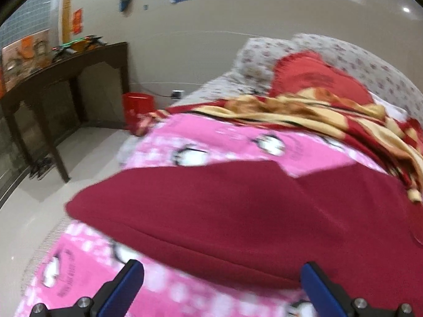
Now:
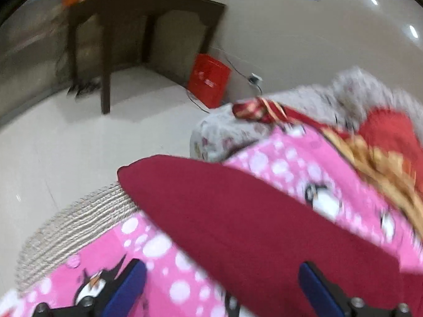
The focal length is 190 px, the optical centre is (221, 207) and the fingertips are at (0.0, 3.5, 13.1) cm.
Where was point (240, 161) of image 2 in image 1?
[126, 164]
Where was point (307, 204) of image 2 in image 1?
[177, 166]
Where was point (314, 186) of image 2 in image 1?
[177, 151]
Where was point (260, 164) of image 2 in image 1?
[138, 159]
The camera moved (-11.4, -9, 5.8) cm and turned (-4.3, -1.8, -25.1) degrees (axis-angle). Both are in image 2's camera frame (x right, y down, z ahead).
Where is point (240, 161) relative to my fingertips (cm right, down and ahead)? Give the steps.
Match in image 1: (126, 164)
Lens distortion: too large to triangulate
Depth ≈ 20.2 cm
Right of the camera = (x - centre x) · depth / focal length = (240 - 221) · 20.2 / 190 = 2.0 cm
Down from the camera = (y - centre y) · depth / focal length = (161 - 207) · 20.2 / 190 = -4.9 cm
Offset = (right, down, depth) - fingertips = (2.0, -4.9, 20.2) - (0.0, 3.5, 13.1) = (2.0, -8.4, 7.1) cm
Would the fingertips close on that exact spot? no
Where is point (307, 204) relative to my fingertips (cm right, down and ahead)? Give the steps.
Match in image 1: (177, 166)
Lens distortion: too large to triangulate
Depth ≈ 19.0 cm
Right of the camera ≈ 9.4 cm
Down from the camera ≈ -0.4 cm
Offset = (right, down, depth) - fingertips = (9.4, -0.4, 19.0) - (0.0, 3.5, 13.1) = (9.4, -3.9, 5.9) cm
Would the fingertips close on that exact spot? no
